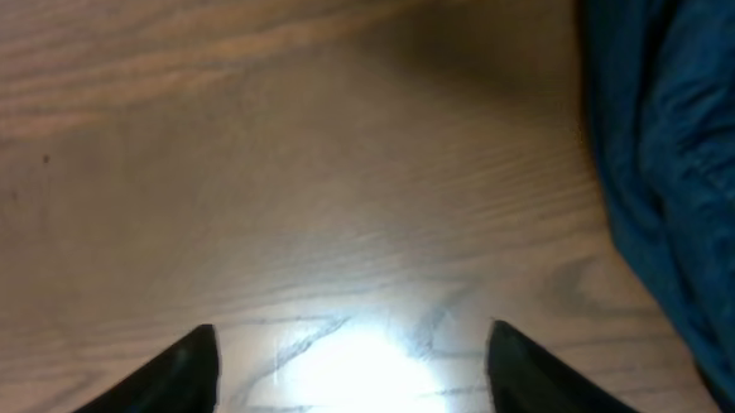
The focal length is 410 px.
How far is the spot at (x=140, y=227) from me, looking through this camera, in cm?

about 28.7 cm

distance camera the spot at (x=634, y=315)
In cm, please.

about 26.7 cm

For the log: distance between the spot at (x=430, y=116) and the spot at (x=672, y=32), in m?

about 0.136 m

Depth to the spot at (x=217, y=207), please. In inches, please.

about 11.1 in

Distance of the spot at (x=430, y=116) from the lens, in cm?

about 27.0 cm

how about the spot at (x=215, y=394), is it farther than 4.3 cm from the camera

yes

